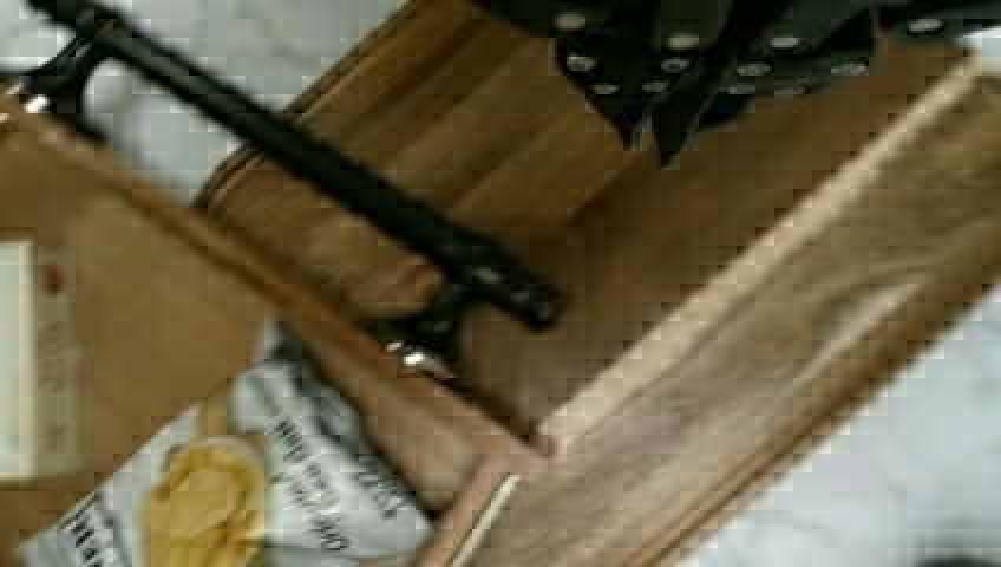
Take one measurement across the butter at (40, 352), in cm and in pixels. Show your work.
True size: about 11.4 cm
Edges: (40, 246), (40, 476)
Size in the image = 476 - 246 = 230 px
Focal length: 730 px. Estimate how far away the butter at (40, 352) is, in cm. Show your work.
Distance = focal length * true size / size in the image = 730 * 11.4 / 230 = 36.2 cm
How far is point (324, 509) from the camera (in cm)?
31.1
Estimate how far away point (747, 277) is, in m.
0.363
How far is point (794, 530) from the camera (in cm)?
35.4
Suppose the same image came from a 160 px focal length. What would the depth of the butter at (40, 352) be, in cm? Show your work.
Distance = focal length * true size / size in the image = 160 * 11.4 / 230 = 7.9 cm
